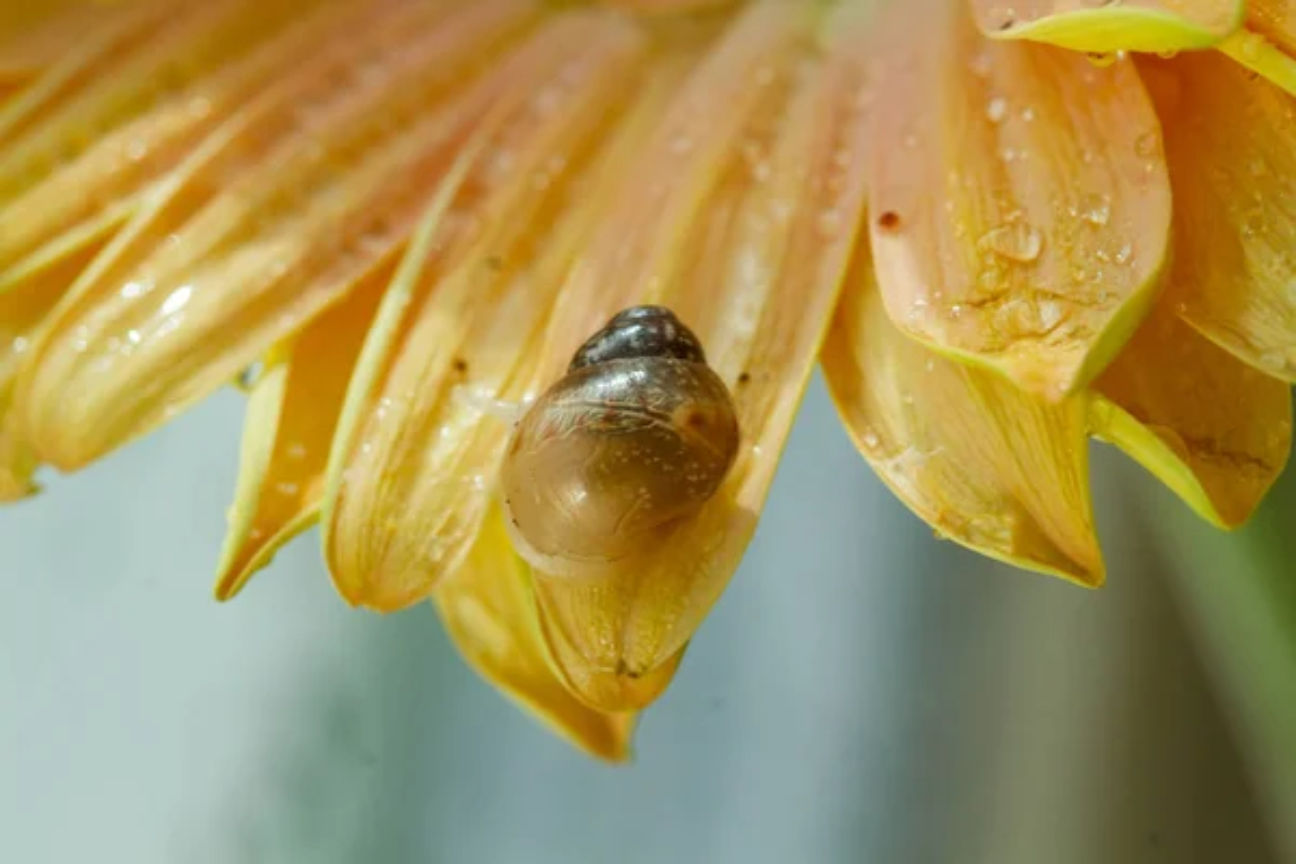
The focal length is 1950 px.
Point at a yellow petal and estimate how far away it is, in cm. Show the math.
Location: (467, 316)
Edge pixels: (355, 601), (588, 14)
Size in the image = √((588 − 355)² + (601 − 14)²) = 632 px
Real size ≈ 2.0 cm
Distance = focal length × real size / size in the image = 1950 × 2.0 / 632 = 6.2 cm
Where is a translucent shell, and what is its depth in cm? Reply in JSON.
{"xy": [618, 446], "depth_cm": 5.9}
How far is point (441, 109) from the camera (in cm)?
7.1
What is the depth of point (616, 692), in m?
0.06
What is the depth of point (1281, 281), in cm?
5.4
